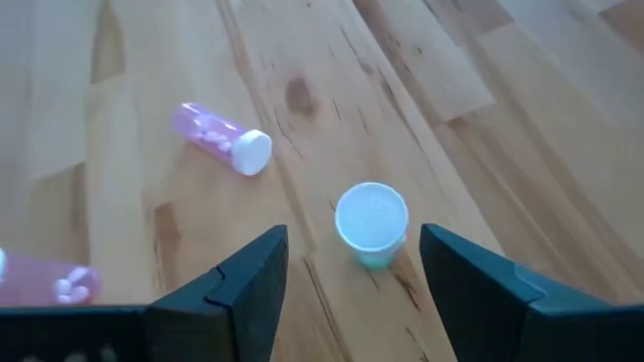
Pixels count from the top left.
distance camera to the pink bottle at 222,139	19 cm
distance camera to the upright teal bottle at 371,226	12 cm
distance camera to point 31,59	27 cm
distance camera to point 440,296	9 cm
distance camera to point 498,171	18 cm
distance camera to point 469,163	18 cm
